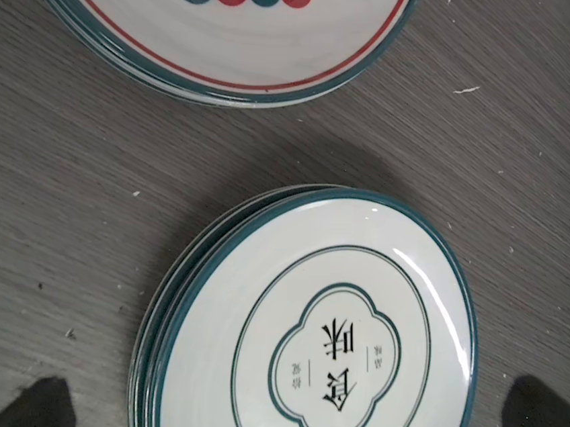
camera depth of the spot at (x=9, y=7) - 7 inches
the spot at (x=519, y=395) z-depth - 4 inches
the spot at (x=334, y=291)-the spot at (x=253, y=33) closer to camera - the spot at (x=253, y=33)
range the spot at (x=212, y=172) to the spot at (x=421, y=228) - 4 inches
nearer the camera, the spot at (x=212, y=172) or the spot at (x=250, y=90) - the spot at (x=250, y=90)
